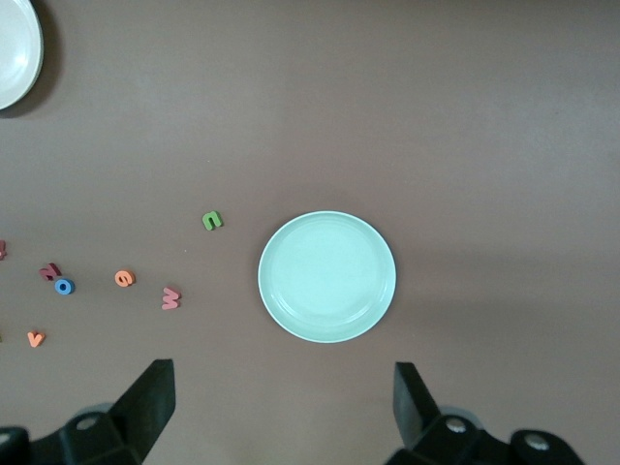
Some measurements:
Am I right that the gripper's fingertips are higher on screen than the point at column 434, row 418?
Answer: Yep.
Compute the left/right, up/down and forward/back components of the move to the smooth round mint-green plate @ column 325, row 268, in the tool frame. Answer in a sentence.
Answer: Measured from the fingertips in the gripper's own frame, the smooth round mint-green plate @ column 325, row 268 lies 35 mm to the right, 38 mm down and 392 mm forward.
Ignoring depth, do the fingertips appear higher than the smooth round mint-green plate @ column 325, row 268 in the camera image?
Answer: Nope.
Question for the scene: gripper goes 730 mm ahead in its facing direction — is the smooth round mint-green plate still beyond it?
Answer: Nope.
